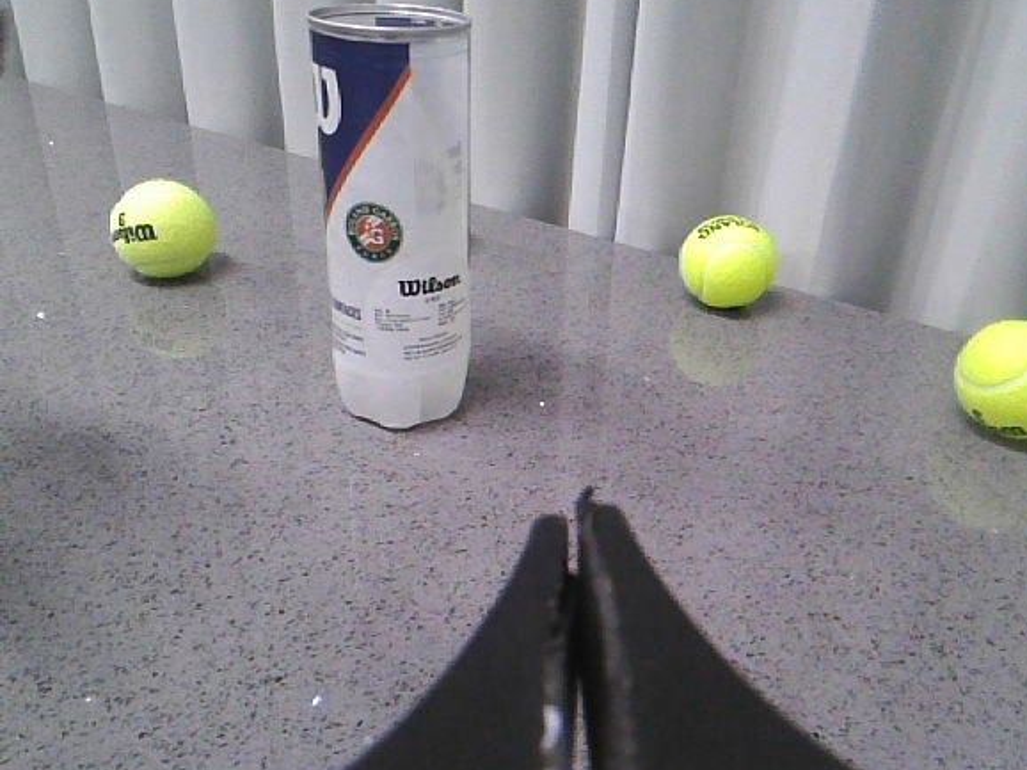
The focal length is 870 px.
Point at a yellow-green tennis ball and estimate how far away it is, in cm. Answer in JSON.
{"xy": [164, 224], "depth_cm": 58.8}
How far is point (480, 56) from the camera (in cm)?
75.3
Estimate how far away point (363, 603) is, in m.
0.36
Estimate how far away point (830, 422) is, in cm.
51.2
